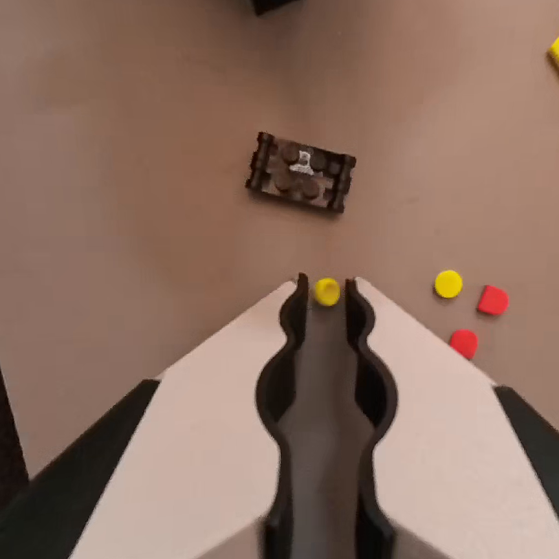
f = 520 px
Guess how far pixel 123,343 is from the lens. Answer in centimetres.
The camera is 16.1 centimetres from pixel 123,343.
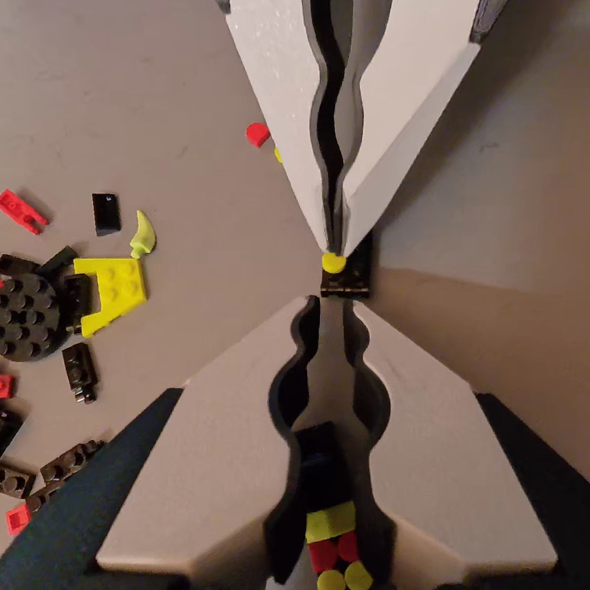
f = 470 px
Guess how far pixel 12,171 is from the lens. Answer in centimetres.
The camera is 21.2 centimetres from pixel 12,171.
